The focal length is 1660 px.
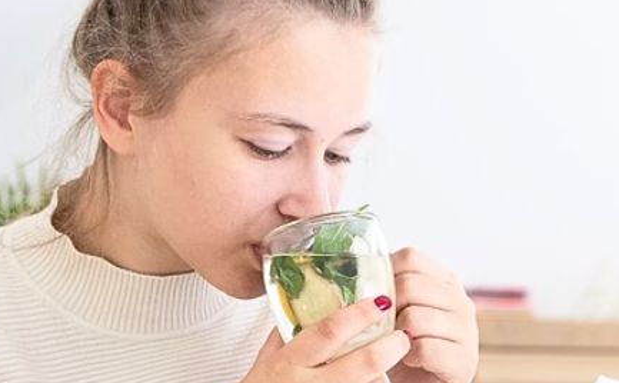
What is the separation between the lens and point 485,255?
176 inches

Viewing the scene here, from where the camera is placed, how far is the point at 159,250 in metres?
1.50

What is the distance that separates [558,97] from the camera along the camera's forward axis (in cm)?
450

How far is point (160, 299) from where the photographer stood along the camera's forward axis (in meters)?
1.49

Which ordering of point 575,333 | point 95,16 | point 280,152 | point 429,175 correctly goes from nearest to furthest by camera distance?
point 280,152 < point 95,16 < point 575,333 < point 429,175

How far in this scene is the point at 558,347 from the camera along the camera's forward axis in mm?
3771

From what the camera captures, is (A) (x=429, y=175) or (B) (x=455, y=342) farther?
(A) (x=429, y=175)

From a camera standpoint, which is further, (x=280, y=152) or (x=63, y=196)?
(x=63, y=196)

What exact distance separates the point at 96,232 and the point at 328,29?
13.0 inches

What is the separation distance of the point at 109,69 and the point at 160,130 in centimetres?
10

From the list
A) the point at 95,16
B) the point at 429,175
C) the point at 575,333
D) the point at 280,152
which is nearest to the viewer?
the point at 280,152

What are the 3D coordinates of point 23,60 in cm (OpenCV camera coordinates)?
(-74, -34, 427)

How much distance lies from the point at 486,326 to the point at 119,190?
2.35m

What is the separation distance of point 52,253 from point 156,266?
0.09 meters

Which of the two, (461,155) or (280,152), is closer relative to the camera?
(280,152)

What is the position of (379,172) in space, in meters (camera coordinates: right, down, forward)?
(0.19, -0.05, 4.44)

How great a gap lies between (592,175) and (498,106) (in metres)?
0.31

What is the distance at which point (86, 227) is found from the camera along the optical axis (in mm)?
1532

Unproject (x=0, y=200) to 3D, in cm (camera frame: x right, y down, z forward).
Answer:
(-71, 2, 379)

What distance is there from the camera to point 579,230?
4.48 metres

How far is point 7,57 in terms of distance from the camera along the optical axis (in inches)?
164

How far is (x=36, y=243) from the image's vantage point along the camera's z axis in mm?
1487

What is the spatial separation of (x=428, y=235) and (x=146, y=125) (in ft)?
10.2
